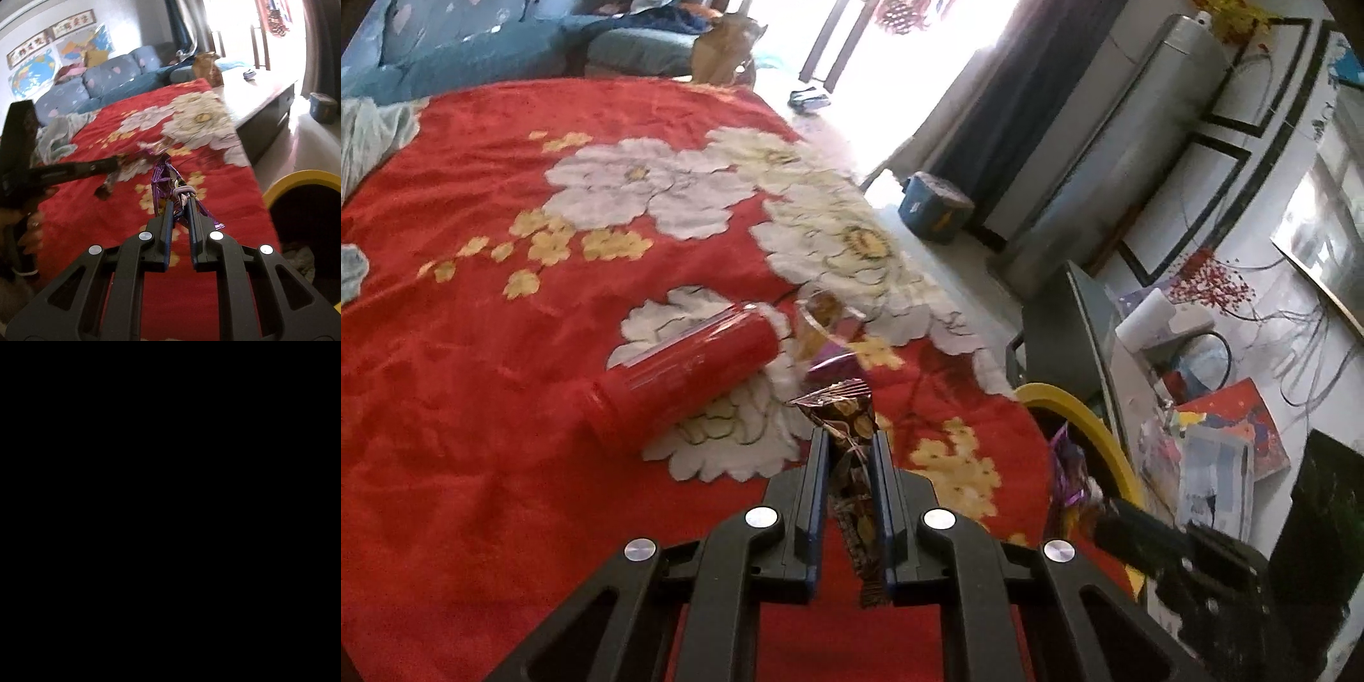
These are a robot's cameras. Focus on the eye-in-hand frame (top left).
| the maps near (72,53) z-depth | 182.8 cm |
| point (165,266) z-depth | 6.6 cm |
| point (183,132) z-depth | 30.6 cm |
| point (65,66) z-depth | 184.9 cm |
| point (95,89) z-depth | 211.4 cm |
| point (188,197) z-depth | 12.2 cm |
